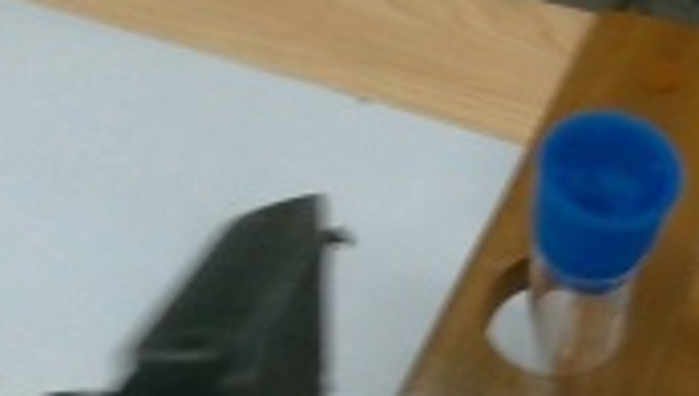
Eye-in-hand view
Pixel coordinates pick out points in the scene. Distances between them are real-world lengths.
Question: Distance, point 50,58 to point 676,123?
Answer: 25 cm

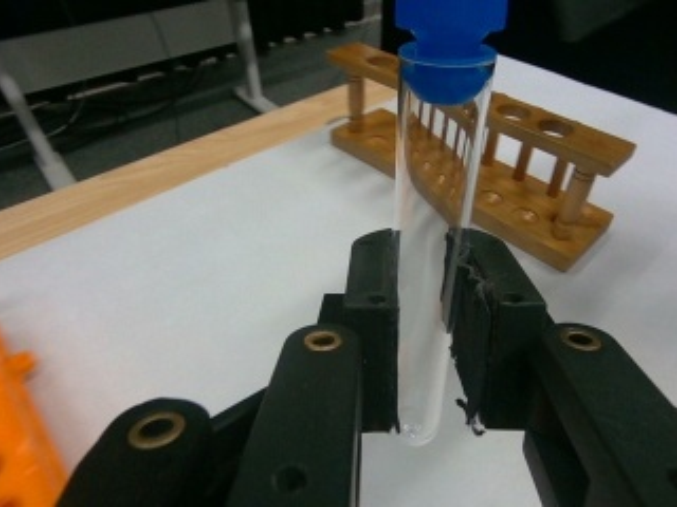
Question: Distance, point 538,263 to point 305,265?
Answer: 16 cm

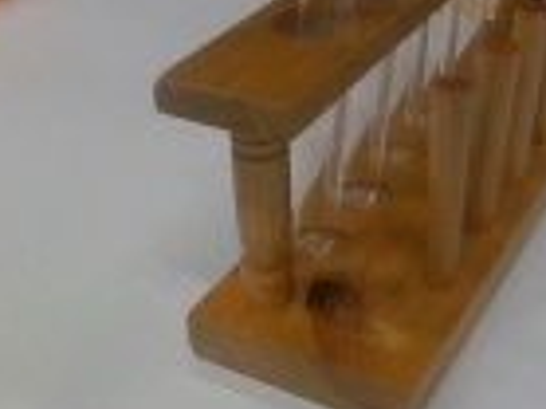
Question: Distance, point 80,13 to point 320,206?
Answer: 26 cm

